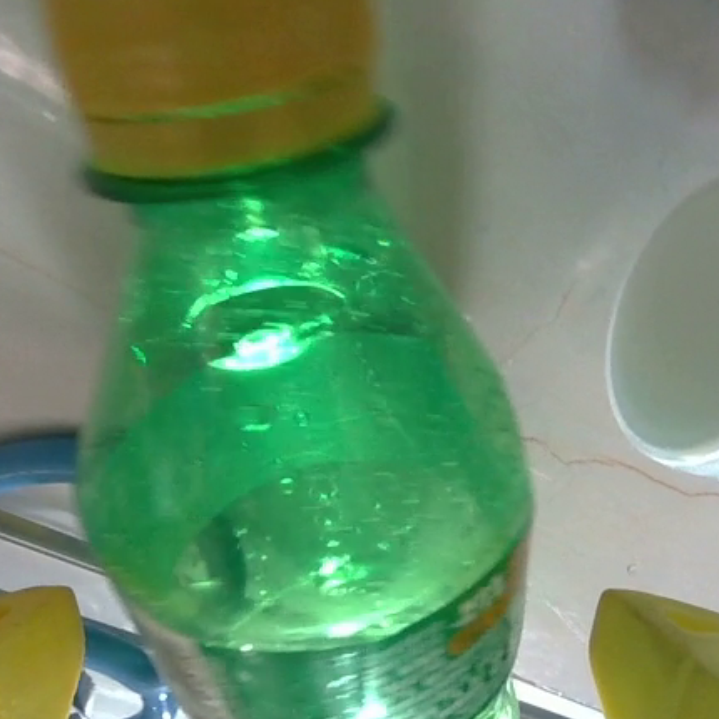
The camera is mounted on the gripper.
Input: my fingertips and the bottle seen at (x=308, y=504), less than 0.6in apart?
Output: no
